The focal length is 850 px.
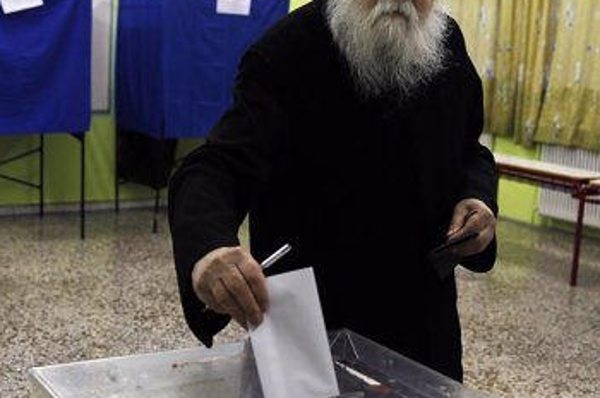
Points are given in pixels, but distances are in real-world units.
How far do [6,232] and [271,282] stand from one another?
4.82 m

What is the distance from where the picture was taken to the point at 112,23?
6213mm

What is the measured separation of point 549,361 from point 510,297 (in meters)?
0.98

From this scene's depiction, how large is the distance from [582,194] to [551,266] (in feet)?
2.16

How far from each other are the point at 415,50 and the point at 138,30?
471 cm

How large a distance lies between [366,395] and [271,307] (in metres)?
0.18

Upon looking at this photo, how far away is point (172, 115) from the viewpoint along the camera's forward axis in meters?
5.58

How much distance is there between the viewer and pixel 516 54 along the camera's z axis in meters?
6.64

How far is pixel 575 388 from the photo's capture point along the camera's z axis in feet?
11.1

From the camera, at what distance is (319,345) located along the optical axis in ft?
3.65

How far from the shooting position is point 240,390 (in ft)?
3.68

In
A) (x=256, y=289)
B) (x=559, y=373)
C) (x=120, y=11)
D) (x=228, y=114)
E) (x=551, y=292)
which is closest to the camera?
(x=256, y=289)

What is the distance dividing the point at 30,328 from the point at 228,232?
277 centimetres

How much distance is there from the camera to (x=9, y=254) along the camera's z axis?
16.2ft

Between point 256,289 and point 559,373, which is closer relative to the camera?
point 256,289

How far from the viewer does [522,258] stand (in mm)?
5621

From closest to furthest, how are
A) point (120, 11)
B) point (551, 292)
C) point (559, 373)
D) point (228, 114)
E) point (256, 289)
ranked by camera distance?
1. point (256, 289)
2. point (228, 114)
3. point (559, 373)
4. point (551, 292)
5. point (120, 11)

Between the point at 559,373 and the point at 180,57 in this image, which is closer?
the point at 559,373

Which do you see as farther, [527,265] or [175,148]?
[175,148]

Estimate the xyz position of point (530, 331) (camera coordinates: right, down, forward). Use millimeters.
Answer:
(1076, 621, 4088)

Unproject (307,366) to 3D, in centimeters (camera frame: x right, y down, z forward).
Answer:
(1, 21, 110)

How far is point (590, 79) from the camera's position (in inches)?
240

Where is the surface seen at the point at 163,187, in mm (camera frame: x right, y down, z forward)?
(-1026, -84, 6346)
